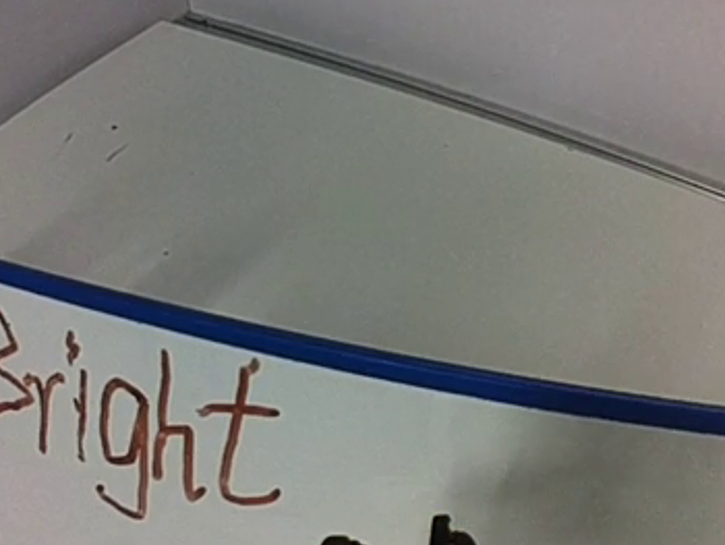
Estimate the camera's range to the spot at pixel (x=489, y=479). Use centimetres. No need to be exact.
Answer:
Roughly 17 centimetres.
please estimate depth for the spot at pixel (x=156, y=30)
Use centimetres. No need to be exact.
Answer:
The camera is 71 centimetres from the spot at pixel (x=156, y=30).
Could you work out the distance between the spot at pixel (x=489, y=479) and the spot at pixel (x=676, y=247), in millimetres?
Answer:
Around 341 millimetres.
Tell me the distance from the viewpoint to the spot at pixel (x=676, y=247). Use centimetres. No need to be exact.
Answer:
Somewhere near 45 centimetres.
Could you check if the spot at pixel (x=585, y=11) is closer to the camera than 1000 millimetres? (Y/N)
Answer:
Y
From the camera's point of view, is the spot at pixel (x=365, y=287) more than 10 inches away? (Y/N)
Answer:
Y
